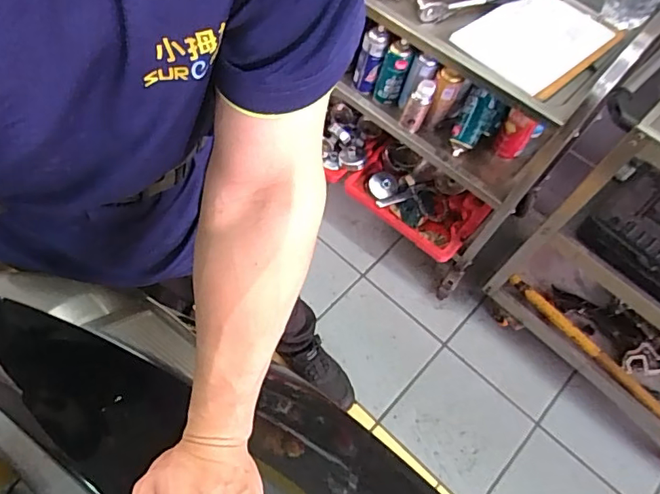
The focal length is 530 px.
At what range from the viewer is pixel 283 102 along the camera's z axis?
30.5cm

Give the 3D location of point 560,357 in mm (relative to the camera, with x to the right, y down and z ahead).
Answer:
(633, 309, 1582)

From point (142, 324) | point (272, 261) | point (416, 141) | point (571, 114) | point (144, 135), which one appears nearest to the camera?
point (144, 135)

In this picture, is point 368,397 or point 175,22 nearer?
point 175,22

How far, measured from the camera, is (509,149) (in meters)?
1.340

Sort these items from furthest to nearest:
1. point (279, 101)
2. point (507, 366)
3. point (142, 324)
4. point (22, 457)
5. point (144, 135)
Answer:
1. point (507, 366)
2. point (142, 324)
3. point (22, 457)
4. point (144, 135)
5. point (279, 101)

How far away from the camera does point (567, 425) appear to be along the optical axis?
5.047 ft

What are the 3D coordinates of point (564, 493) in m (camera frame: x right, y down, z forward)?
(0.588, 0.632, 1.457)

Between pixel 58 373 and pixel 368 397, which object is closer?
pixel 58 373

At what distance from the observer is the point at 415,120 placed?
4.373 feet

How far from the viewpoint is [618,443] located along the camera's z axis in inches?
59.55

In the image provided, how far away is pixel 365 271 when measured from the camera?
166.1 centimetres

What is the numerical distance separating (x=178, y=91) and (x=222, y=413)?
0.294m

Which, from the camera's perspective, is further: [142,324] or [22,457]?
[142,324]

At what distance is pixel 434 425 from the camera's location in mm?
1478

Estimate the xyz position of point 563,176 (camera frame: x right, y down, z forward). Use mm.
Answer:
(661, -206, 1616)

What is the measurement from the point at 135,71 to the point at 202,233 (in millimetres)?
150

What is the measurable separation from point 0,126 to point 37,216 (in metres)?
0.233

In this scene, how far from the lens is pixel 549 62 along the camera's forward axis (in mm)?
1247

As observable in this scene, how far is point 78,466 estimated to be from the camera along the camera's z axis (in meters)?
0.486

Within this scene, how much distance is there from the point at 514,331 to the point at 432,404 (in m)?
0.338

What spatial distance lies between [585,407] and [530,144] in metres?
0.745

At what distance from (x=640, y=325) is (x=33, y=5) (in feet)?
5.454
